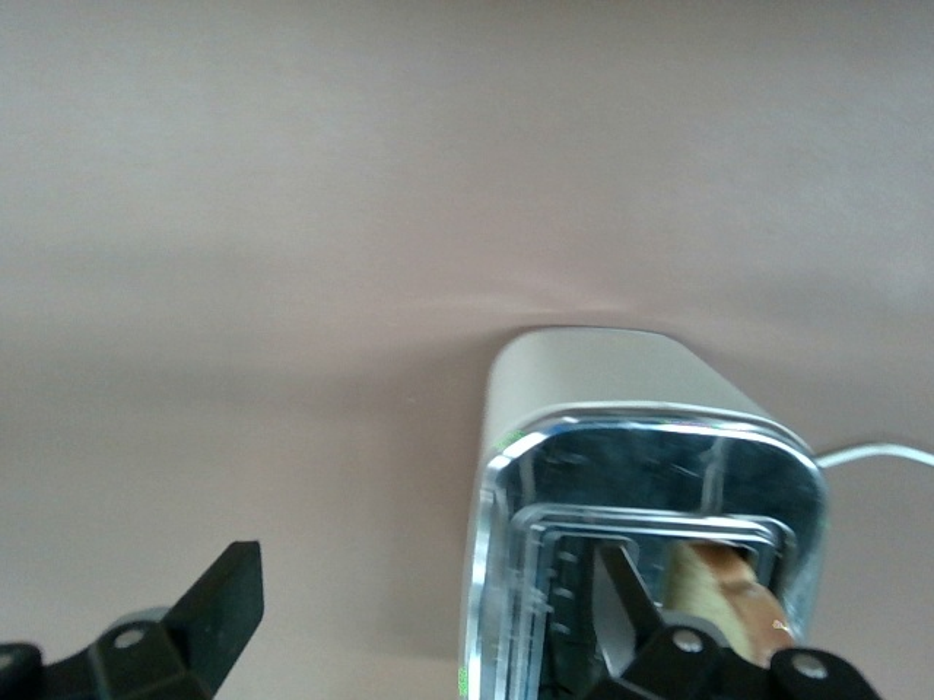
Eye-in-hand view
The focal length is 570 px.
> Current distance from fingertips to the bread in mm?
142mm.
